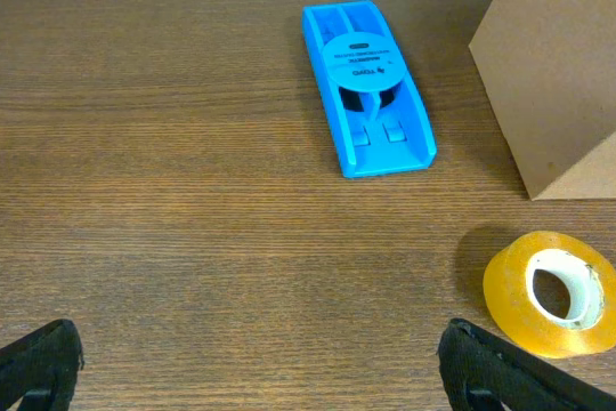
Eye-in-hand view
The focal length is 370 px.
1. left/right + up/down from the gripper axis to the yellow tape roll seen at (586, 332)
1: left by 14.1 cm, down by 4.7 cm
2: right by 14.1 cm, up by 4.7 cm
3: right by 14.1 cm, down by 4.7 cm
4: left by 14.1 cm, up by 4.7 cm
3
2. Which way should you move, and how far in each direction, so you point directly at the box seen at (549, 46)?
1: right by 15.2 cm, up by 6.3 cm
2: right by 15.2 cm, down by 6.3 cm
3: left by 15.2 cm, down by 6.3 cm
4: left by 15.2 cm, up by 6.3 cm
1
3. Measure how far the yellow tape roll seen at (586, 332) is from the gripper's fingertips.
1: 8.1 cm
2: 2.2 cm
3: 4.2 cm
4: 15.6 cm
4
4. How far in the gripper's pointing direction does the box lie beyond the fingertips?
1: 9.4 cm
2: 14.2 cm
2
